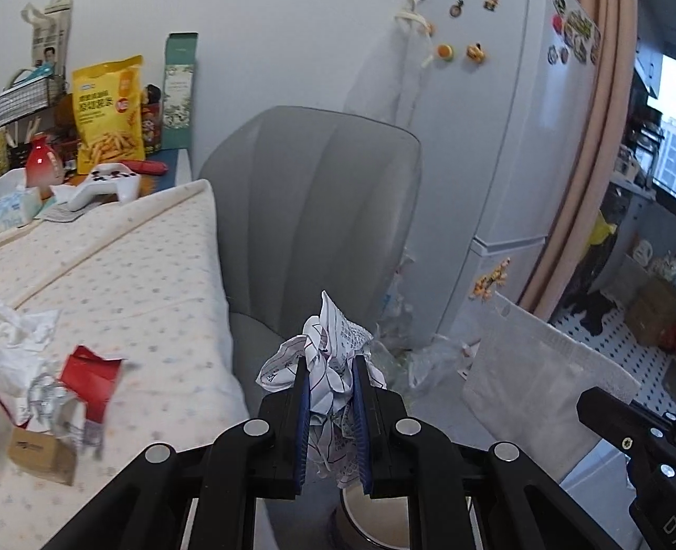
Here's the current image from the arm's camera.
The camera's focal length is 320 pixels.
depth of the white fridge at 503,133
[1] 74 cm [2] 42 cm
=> 1
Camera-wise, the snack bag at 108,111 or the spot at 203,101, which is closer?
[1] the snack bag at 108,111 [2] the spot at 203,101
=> 1
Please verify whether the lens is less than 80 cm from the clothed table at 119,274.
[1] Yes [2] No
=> 1
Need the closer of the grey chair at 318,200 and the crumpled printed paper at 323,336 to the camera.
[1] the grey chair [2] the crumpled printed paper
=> 2
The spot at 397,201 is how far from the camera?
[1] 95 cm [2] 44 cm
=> 2
